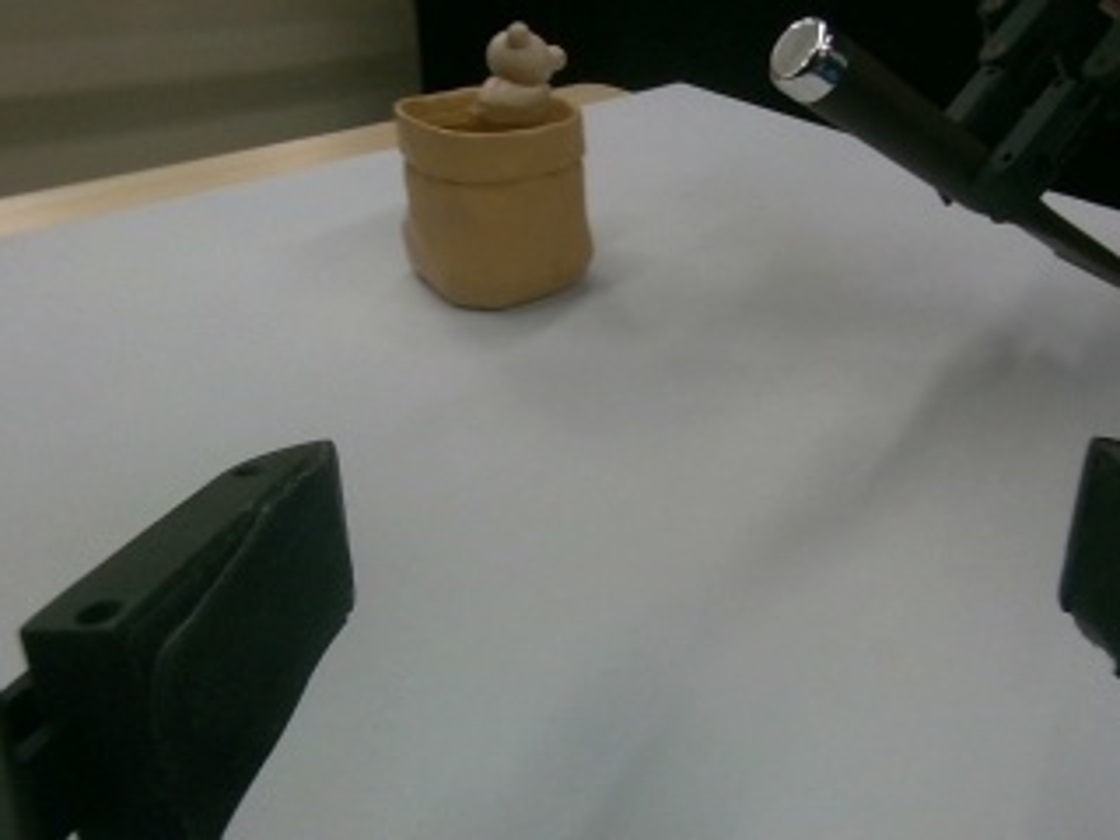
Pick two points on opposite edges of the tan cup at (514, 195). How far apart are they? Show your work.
Real span: about 7.1 cm
Endpoints: (412, 202), (583, 191)
Span in the image = sqrt((583 - 412)^2 + (202 - 191)^2) = 171 px
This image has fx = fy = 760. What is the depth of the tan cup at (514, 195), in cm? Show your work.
Distance = focal length * real span / span in the image = 760 * 7.1 / 171 = 31.6 cm
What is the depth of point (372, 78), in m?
1.57
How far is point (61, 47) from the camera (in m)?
1.18
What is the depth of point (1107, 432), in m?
0.31
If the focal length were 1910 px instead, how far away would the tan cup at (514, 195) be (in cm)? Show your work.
Distance = focal length * real span / span in the image = 1910 * 7.1 / 171 = 79.3 cm
